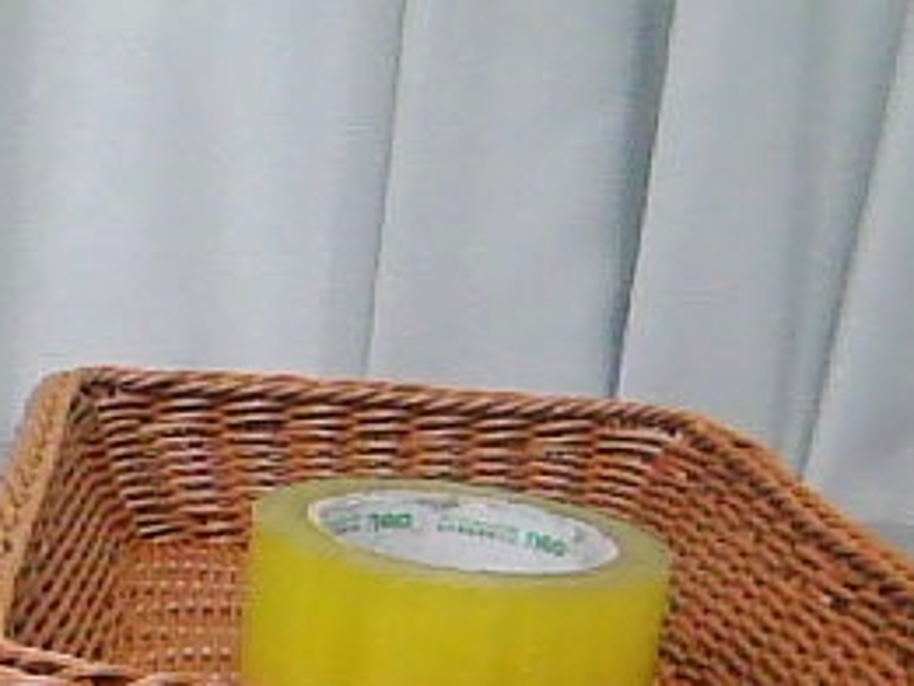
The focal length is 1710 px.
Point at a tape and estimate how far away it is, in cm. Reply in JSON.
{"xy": [432, 593], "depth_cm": 40.2}
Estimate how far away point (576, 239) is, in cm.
77.3
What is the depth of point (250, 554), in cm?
44.4
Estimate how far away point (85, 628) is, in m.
0.463
